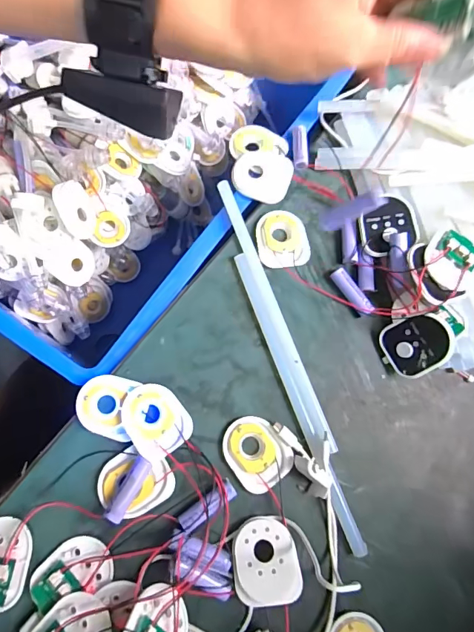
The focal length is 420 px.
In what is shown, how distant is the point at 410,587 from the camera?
1.187 ft

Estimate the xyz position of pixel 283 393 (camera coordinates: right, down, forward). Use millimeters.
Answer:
(39, 69, 386)

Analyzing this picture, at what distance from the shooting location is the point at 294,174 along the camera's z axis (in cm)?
43.6

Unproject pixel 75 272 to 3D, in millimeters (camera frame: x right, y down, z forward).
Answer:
(-183, -49, 458)

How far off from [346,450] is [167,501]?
0.517ft

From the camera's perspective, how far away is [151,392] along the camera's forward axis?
34.8 centimetres

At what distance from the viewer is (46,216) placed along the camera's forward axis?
1.364ft

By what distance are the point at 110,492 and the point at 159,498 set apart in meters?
0.040

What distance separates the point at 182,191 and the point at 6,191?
9.02 inches

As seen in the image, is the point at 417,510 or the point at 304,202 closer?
the point at 417,510

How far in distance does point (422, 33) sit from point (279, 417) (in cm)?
28.4

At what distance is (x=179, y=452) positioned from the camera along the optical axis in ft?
1.142

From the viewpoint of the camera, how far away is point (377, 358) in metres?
0.407

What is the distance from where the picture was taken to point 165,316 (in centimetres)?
38.6

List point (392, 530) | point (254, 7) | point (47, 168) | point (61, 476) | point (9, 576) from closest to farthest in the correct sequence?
1. point (254, 7)
2. point (9, 576)
3. point (61, 476)
4. point (392, 530)
5. point (47, 168)

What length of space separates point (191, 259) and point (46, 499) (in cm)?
24.5

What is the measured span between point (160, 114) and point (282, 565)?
1.070 feet

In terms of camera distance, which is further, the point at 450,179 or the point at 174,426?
the point at 450,179

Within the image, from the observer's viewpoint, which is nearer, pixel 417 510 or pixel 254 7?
pixel 254 7

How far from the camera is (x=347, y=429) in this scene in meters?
0.385

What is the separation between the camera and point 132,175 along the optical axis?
48.3 centimetres

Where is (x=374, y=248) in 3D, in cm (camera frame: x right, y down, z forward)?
(12.7, -6.4, 41.7)

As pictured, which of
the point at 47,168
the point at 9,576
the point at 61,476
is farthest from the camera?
the point at 47,168
